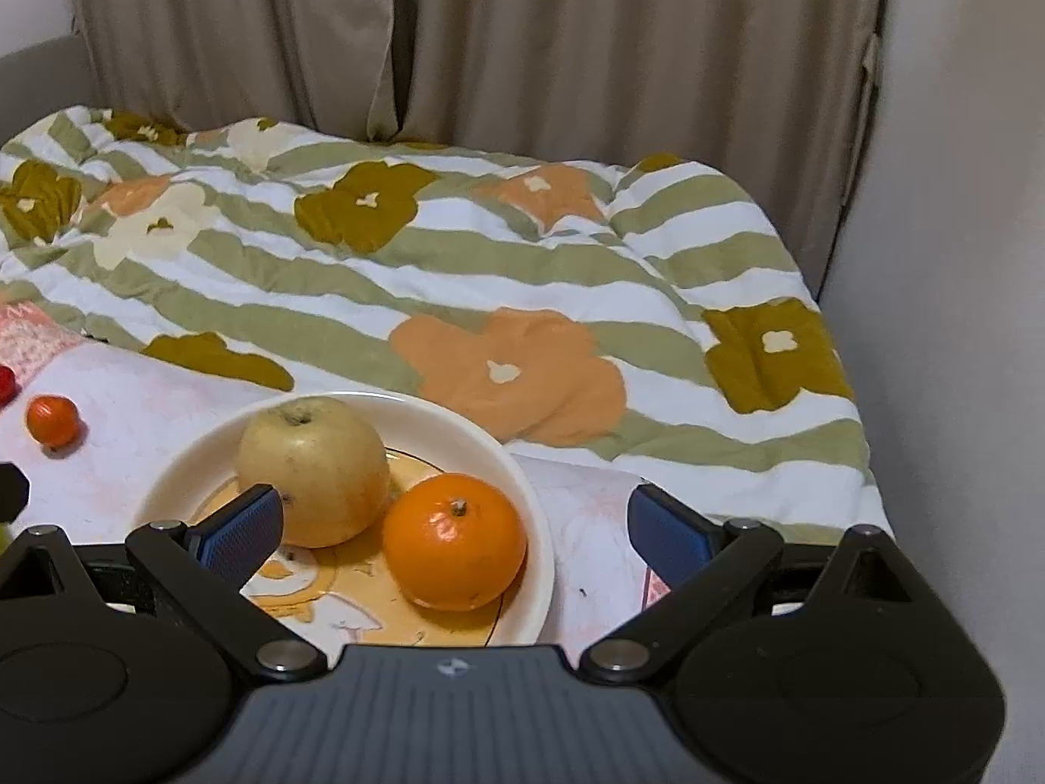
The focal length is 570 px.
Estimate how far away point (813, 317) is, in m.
0.692
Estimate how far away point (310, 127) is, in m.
1.286
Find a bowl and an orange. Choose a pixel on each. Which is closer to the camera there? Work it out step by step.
Bowl: pixel (338, 597), depth ≈ 24.1 cm
Orange: pixel (452, 535), depth ≈ 21.8 cm
Comparison: 21.8 < 24.1
Closer to the camera: orange
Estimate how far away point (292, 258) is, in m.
0.849
